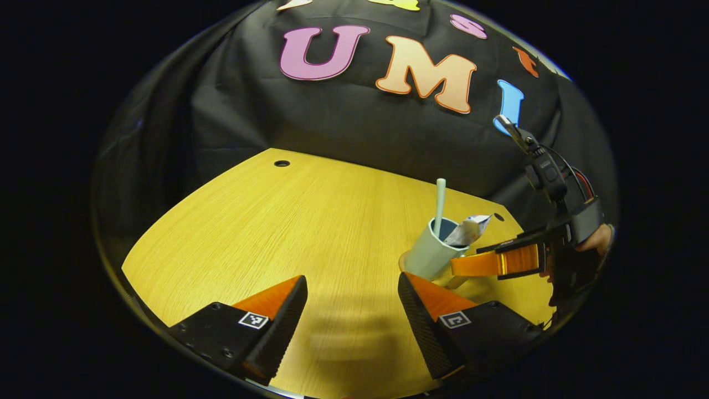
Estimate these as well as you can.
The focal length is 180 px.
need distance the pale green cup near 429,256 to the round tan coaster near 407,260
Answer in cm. I'd say 6.1 cm.
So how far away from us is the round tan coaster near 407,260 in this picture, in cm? Close to 28.8 cm.
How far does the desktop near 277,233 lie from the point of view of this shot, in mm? It's roughly 301 mm from the lens.
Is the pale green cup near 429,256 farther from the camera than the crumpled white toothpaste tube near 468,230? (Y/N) Y
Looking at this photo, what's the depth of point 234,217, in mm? Roughly 301 mm from the viewpoint.
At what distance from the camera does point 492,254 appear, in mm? Around 144 mm.
